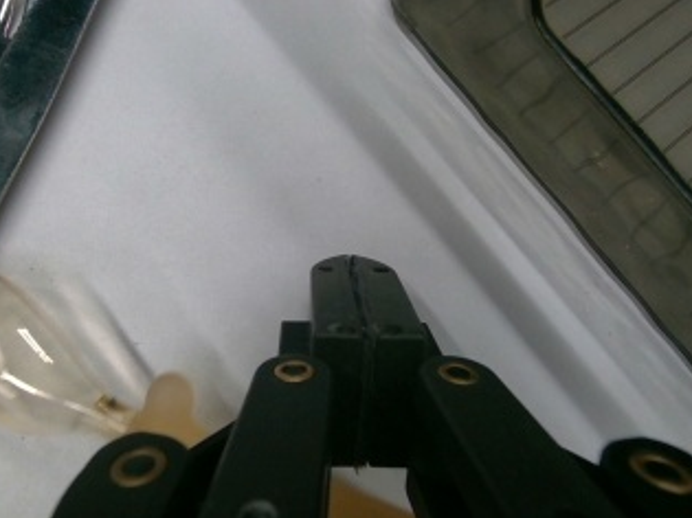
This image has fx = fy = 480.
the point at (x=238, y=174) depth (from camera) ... 0.114 metres
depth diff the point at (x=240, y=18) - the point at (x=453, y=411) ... 0.060 metres
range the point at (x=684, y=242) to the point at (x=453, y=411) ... 0.076 metres
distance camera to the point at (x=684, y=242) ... 0.108 metres
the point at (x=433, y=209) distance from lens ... 0.122 metres
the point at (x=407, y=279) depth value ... 0.116 metres
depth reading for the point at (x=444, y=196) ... 0.123 metres
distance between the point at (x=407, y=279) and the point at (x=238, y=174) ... 0.048 metres
